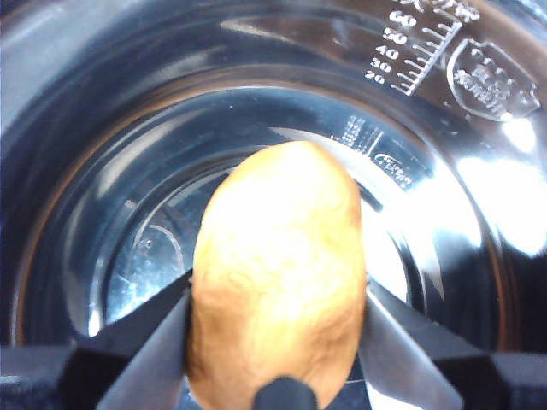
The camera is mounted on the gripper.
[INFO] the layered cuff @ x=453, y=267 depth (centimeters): Not in view.
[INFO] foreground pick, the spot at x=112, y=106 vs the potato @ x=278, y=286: potato @ x=278, y=286
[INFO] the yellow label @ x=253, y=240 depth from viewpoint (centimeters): No yellow label in view.
